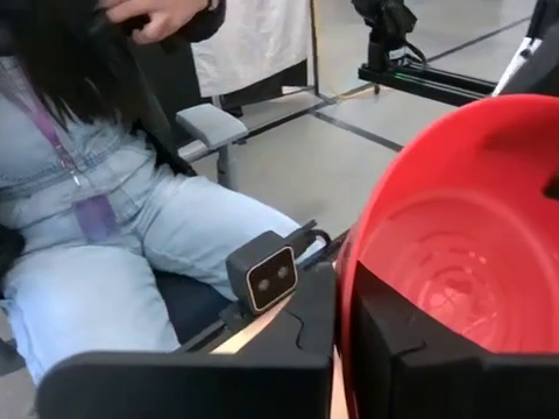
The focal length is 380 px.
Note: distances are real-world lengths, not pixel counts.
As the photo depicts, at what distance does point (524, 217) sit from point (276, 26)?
2.233m

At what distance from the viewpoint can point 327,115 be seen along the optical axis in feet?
7.341

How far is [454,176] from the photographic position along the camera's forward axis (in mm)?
132

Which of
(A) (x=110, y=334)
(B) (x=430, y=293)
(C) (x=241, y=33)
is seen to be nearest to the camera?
(B) (x=430, y=293)

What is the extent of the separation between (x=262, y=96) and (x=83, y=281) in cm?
188.3

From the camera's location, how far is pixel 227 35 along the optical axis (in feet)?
6.414

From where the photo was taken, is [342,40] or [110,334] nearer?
[110,334]

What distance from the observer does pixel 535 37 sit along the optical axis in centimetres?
43.0

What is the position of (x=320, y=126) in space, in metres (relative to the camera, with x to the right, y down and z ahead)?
(0.237, -0.472, 2.130)

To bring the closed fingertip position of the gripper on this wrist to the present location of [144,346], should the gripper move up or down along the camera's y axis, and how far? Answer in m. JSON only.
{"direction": "down", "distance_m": 0.171}

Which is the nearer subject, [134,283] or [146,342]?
[146,342]

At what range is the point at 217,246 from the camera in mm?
689

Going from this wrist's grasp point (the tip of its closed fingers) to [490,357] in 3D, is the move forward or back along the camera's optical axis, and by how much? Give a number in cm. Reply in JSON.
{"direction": "back", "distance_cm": 7.3}

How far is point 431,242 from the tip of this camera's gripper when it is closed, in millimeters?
52

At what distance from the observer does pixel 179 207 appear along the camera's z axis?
28.51 inches

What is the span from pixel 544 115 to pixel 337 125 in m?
2.081

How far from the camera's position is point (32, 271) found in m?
0.601

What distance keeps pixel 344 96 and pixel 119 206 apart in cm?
203.2

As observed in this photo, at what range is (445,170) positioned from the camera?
0.423 ft

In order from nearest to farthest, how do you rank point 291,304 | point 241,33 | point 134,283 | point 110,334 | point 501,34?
point 291,304
point 110,334
point 134,283
point 241,33
point 501,34

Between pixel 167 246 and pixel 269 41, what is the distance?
1749 mm

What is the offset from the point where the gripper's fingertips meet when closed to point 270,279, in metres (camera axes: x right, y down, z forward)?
(-0.022, 0.034, 0.173)

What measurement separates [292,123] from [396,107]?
64.9 centimetres

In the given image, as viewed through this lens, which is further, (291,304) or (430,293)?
(430,293)

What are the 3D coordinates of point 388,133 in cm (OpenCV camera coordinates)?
(59.0, -41.2, 200.9)

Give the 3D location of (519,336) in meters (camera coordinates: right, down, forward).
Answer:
(0.094, 0.050, 0.141)

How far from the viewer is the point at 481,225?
0.459ft
